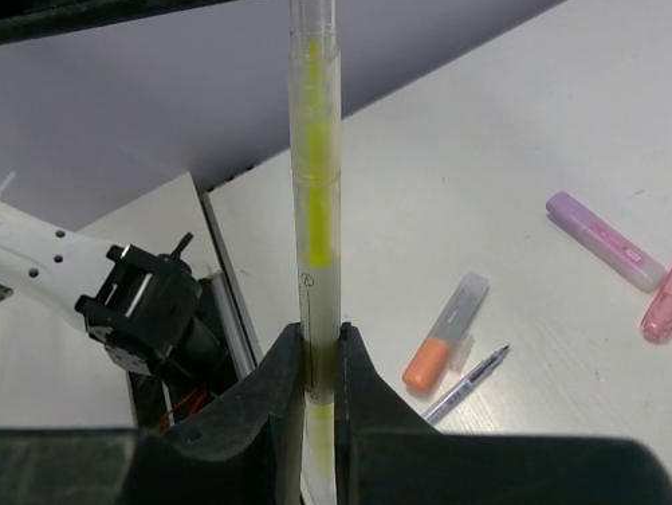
point (433, 181) camera distance (inches):
22.2
greater camera distance (point (208, 341), point (514, 134)):
point (514, 134)
real distance point (433, 181) to point (514, 134) (inches):
4.0
viewer distance to point (102, 331) (inches):
15.8
